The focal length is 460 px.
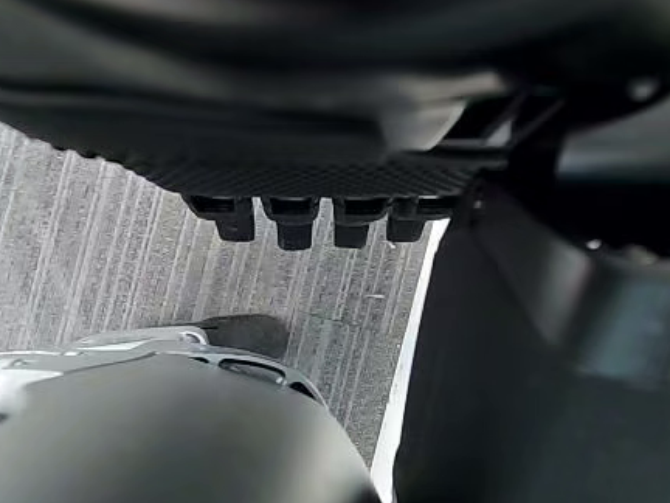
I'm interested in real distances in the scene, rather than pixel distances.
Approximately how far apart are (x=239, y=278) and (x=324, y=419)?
1.661 ft

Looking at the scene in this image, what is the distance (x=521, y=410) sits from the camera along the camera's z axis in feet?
0.144

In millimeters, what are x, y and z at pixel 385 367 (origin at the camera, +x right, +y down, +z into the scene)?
(67, 153, 597)

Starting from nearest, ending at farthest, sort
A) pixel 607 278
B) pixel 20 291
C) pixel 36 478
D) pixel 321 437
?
pixel 607 278
pixel 36 478
pixel 321 437
pixel 20 291

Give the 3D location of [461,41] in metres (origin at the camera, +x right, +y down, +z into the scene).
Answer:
(0.012, -0.019, 0.046)

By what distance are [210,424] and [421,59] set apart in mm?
66

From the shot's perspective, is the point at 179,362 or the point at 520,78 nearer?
the point at 520,78

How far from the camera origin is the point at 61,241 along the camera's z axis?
569 millimetres

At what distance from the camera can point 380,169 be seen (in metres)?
0.070

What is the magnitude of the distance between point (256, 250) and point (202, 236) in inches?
2.79

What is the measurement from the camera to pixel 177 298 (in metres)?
0.580

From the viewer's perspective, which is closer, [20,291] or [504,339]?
[504,339]

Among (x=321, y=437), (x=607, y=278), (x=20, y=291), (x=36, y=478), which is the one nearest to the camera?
(x=607, y=278)

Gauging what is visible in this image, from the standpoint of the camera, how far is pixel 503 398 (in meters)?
0.046

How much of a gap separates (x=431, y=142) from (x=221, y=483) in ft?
0.189

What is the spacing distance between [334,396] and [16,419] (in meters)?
0.533

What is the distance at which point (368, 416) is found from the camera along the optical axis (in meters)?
0.585

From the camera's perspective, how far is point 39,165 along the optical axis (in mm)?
580

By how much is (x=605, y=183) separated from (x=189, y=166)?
0.054 metres

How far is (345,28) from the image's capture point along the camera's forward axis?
4.6 cm

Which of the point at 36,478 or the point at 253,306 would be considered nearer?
the point at 36,478

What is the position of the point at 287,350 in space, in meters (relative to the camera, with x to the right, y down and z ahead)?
(-0.062, 0.128, 0.588)

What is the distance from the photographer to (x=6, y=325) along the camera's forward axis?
547 mm
